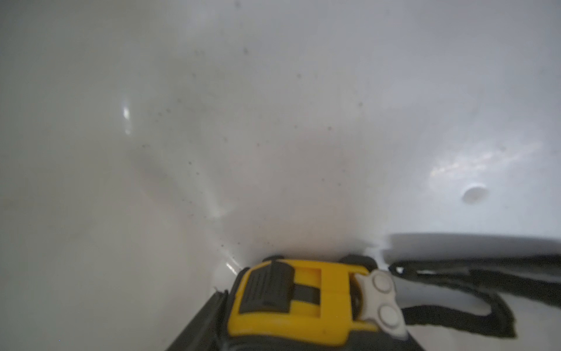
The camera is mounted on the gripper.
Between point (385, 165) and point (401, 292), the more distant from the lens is point (401, 292).
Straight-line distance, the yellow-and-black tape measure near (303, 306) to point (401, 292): 1.9 in.
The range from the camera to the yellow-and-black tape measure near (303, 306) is 2.5 in.
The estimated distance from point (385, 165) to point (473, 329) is 3.1 in.
